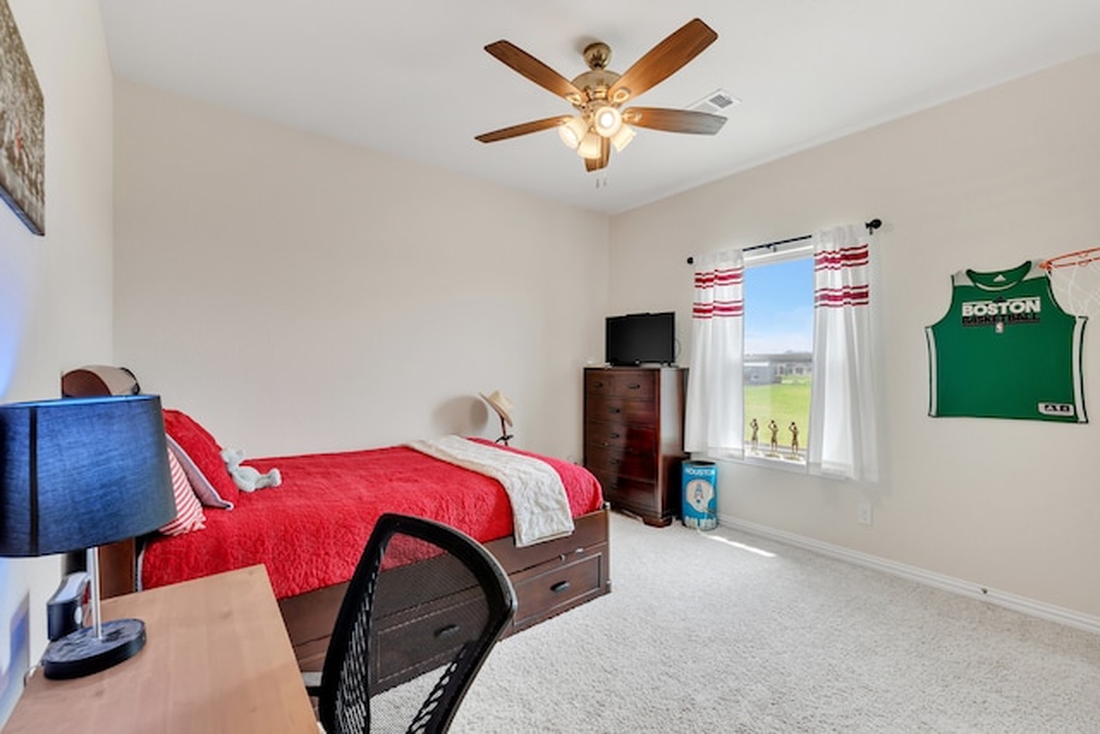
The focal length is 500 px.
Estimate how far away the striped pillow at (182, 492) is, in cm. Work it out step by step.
Edge pixels: (173, 451), (165, 536)
Physical size ≈ 28.8 cm
Apparent size = √((173 - 165)² + (536 - 451)²) = 85 px
Distance from the camera = focal length × physical size / apparent size = 500 × 28.8 / 85 = 169.4 cm
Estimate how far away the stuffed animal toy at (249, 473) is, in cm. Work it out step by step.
Edge pixels: (220, 454), (281, 483)
Physical size ≈ 31.1 cm
Apparent size = √((281 - 220)² + (483 - 454)²) = 68 px
Distance from the camera = focal length × physical size / apparent size = 500 × 31.1 / 68 = 228.7 cm
